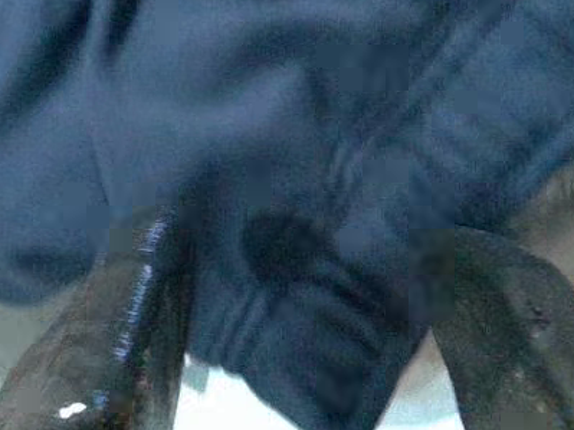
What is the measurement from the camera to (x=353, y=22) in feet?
0.411

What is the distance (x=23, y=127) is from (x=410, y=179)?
10.7cm

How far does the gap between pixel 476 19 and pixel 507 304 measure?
0.080 meters

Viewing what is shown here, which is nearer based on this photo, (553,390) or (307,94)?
(553,390)

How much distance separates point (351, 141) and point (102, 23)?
7.6cm

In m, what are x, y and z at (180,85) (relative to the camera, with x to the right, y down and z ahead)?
(-0.026, -0.031, 0.139)

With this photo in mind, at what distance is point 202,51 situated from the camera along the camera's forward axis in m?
0.133

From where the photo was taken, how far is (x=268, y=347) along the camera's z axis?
133 mm

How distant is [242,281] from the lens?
0.443ft

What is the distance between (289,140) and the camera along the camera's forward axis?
0.124 meters

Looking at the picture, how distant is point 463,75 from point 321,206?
4.3cm

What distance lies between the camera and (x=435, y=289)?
0.338 feet

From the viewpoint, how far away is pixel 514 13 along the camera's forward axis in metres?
0.129

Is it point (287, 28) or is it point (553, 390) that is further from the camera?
point (287, 28)

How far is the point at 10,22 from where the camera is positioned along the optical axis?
0.166m

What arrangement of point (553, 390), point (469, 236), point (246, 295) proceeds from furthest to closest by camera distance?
point (246, 295) → point (469, 236) → point (553, 390)

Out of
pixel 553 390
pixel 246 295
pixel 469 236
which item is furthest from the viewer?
pixel 246 295

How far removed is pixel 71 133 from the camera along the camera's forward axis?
0.496 feet

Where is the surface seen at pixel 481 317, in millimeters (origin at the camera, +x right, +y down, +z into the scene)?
(27, 14, 80)

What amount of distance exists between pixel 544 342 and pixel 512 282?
0.42 inches

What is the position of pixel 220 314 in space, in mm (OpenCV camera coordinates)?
(-16, 23, 135)

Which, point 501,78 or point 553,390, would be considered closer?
point 553,390

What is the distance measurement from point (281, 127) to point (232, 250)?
0.031 metres
